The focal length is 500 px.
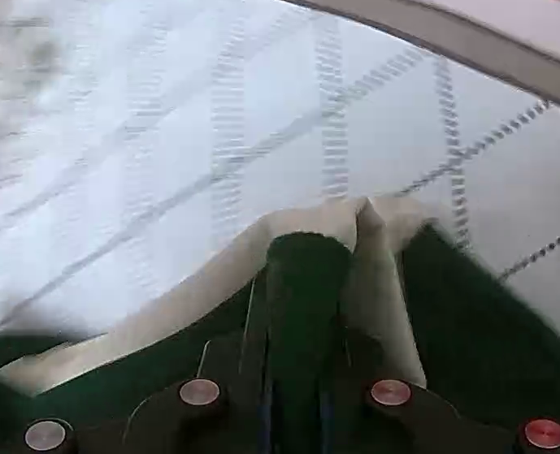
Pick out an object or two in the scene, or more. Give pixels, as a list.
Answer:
- green garment [308, 262]

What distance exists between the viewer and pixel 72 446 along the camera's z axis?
0.231 ft

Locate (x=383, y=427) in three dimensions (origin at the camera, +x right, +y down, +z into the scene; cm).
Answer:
(1.6, 3.3, 7.6)

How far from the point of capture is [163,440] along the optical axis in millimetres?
72

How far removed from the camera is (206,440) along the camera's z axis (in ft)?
0.251

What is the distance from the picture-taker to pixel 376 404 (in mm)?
79

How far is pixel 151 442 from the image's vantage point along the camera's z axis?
71 millimetres

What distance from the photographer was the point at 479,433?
0.071 meters

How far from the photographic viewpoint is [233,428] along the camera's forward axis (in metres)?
0.078

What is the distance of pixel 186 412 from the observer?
0.255 ft
